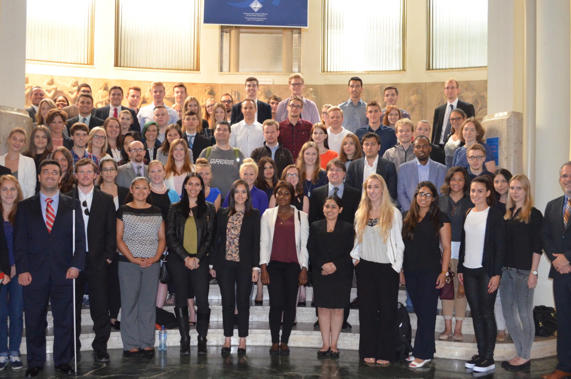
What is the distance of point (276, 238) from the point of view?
625cm

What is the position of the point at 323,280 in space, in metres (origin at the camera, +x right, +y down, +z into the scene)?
(0.37, 0.89, 6.08)

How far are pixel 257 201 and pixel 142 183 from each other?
1300 millimetres

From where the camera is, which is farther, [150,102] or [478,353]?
[150,102]

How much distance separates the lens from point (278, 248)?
622cm

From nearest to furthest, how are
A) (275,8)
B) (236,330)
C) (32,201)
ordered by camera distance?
(32,201) → (236,330) → (275,8)

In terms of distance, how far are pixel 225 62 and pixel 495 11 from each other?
756 cm

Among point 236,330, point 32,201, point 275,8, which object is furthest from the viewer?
point 275,8

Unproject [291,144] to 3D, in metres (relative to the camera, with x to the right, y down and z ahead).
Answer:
(0.08, -0.58, 8.12)

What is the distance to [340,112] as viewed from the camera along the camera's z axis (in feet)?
27.0

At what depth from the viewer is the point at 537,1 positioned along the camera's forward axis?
8023 millimetres

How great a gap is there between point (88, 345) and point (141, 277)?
0.94 m

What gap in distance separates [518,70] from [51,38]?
10134 millimetres

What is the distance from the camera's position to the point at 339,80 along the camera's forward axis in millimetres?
14650

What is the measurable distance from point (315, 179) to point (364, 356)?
6.70 ft

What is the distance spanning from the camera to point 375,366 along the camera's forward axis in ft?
19.2

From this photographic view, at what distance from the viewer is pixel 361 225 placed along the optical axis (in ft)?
19.6

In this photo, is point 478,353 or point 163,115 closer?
point 478,353

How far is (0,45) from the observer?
7.81 metres

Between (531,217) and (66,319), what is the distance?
14.1ft

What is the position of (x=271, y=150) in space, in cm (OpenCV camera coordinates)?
(-17, -48, 764)

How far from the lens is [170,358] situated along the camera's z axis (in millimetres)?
5936

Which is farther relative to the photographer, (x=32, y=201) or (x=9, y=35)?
(x=9, y=35)
